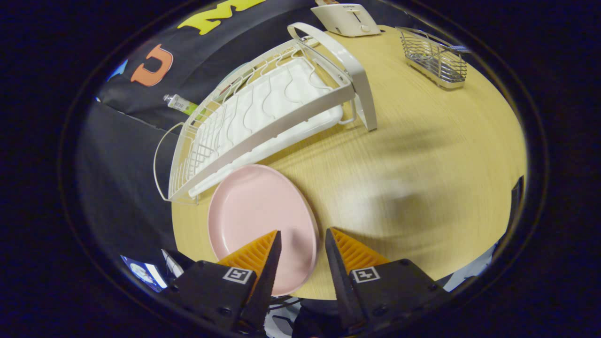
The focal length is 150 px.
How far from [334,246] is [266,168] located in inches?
4.63

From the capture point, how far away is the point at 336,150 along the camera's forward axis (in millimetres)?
164

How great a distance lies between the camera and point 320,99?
0.323 feet

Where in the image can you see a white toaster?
(347,18)

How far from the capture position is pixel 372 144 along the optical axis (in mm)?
146

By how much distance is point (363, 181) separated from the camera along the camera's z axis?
0.460 ft

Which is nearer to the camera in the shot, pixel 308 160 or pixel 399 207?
pixel 399 207

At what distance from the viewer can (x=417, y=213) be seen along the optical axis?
0.341 ft

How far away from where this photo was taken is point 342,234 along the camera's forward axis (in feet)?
0.40

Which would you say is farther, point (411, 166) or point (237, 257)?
point (411, 166)

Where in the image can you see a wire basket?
(434, 58)

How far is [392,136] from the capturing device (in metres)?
0.14

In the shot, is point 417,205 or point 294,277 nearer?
point 417,205

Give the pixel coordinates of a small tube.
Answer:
[181, 104]

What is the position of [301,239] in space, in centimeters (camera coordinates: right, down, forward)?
(-0.4, 8.2, 14.6)

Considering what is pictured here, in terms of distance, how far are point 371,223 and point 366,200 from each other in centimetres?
2.6

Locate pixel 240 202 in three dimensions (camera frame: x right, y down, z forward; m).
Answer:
(-0.094, 0.050, 0.204)

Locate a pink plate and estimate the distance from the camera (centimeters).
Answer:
(256, 216), 18.5 centimeters

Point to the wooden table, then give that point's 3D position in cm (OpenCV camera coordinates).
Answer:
[422, 179], at (11.1, 0.7, 11.0)

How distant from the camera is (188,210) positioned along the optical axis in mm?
341

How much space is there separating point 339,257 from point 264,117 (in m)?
0.27

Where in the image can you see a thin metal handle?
(459, 48)

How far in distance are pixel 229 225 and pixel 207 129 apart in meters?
0.34
